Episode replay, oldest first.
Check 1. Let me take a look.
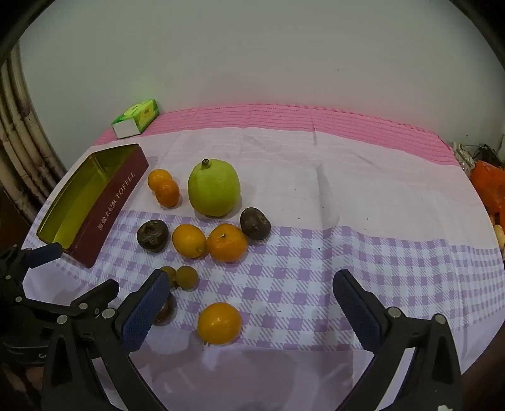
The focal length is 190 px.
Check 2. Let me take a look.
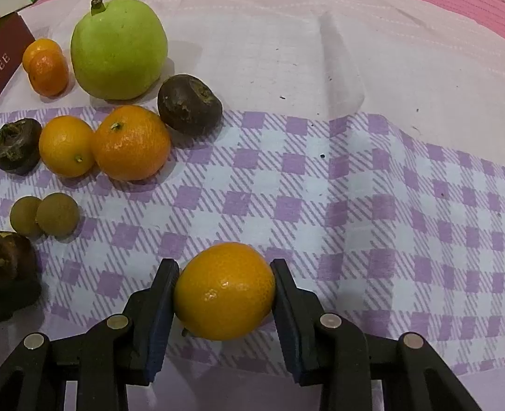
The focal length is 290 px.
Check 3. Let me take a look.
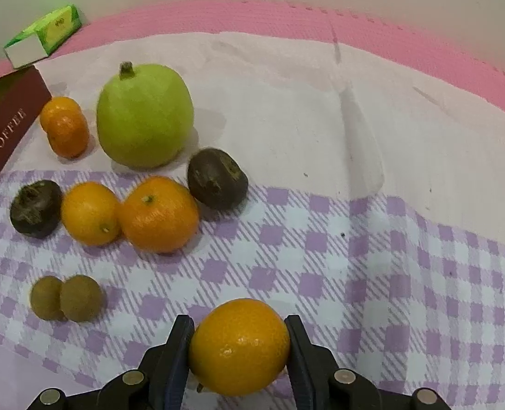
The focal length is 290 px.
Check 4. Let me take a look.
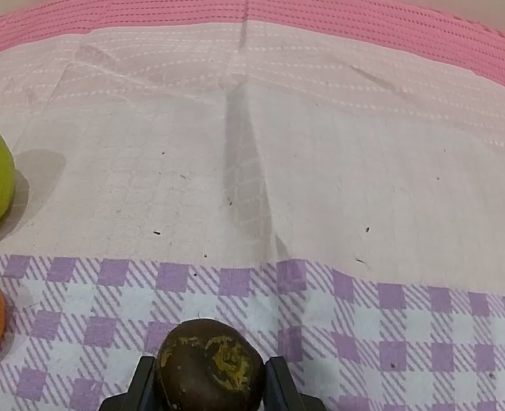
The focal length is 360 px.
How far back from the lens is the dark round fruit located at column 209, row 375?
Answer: ~0.093 m
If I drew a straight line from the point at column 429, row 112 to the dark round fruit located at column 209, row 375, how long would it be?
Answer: ~0.224 m
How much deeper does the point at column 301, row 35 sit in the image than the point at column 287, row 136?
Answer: ~0.089 m
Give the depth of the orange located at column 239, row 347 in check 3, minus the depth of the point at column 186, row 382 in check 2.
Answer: -0.025 m
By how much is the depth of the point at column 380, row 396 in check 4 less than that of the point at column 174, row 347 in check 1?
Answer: 0.034 m
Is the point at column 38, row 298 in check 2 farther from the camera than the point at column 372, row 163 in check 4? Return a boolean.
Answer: false
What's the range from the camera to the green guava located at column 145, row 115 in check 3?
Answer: ~0.146 m
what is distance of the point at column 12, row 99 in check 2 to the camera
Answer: ~0.178 m
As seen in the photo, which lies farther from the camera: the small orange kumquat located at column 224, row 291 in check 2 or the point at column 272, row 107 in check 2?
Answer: the point at column 272, row 107 in check 2
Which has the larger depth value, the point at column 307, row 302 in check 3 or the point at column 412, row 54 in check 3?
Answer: the point at column 412, row 54 in check 3
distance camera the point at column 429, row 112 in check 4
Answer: ~0.225 m
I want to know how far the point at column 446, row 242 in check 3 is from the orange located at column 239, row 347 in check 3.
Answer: ~0.151 m
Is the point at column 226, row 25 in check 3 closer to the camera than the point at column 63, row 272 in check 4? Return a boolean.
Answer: false
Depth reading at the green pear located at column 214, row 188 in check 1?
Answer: ~0.206 m
